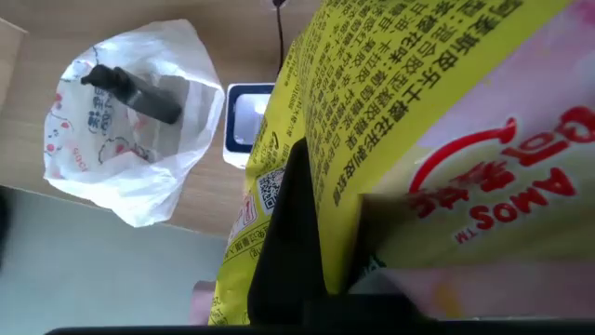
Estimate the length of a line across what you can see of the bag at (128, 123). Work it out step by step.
Real size ≈ 31.6 cm
Edge pixels: (90, 200), (180, 19)
Size in the image = √((180 − 90)² + (200 − 19)²) = 202 px
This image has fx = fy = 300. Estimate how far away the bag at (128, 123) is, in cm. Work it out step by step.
Depth = focal length × real size / size in the image = 300 × 31.6 / 202 = 46.9 cm
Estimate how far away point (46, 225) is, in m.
1.491
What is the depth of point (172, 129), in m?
0.496
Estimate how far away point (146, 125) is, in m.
0.511
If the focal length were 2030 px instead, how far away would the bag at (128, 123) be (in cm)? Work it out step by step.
Depth = focal length × real size / size in the image = 2030 × 31.6 / 202 = 317.6 cm
